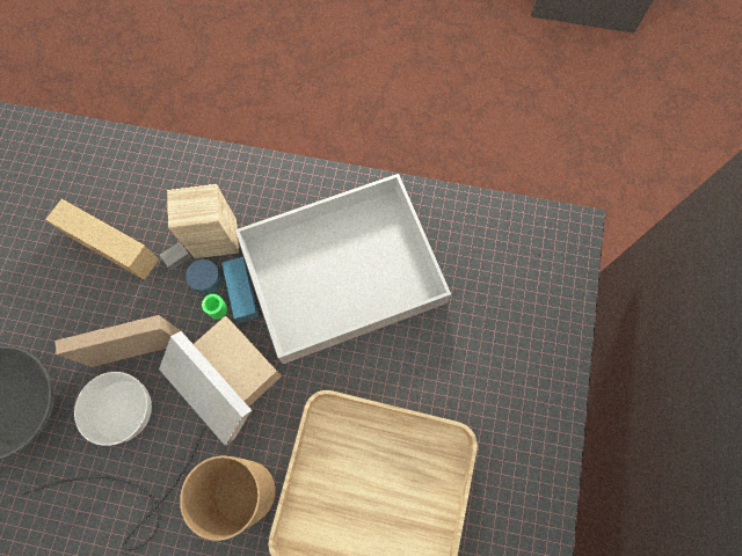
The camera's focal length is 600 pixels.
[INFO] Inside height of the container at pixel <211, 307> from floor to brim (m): 0.032
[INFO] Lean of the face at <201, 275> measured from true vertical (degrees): 90
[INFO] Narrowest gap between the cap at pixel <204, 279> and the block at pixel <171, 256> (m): 0.023
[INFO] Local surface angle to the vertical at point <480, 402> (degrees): 90
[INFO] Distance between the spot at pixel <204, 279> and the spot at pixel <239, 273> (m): 0.056
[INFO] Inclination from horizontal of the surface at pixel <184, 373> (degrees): 53
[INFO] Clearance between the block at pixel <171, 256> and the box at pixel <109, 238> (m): 0.007
